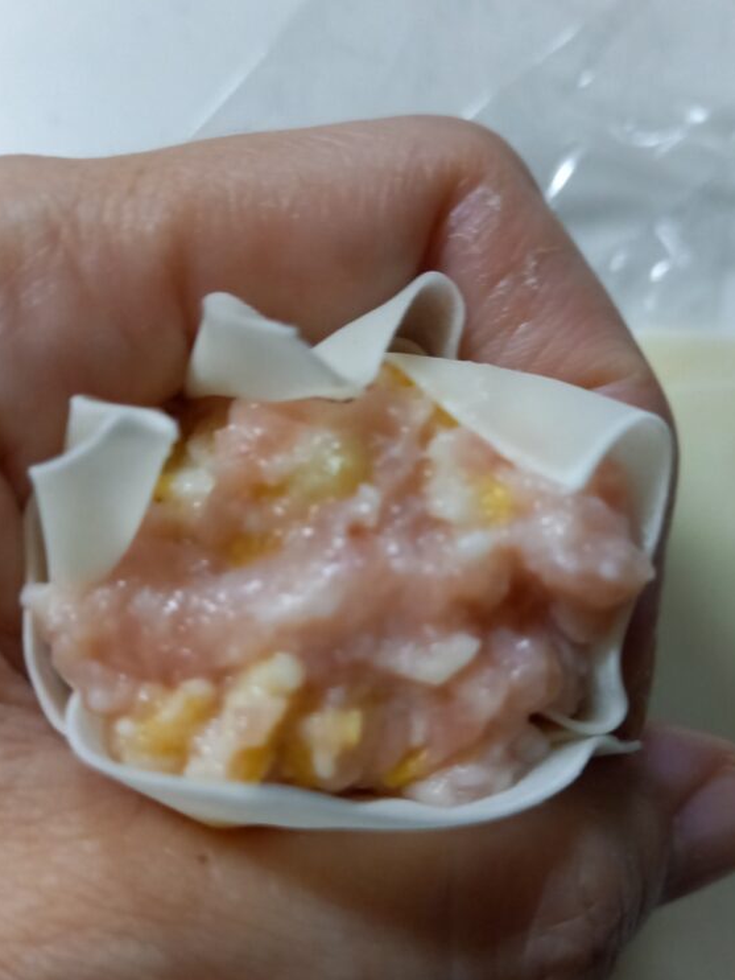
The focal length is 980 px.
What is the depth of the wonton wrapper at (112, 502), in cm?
10.9
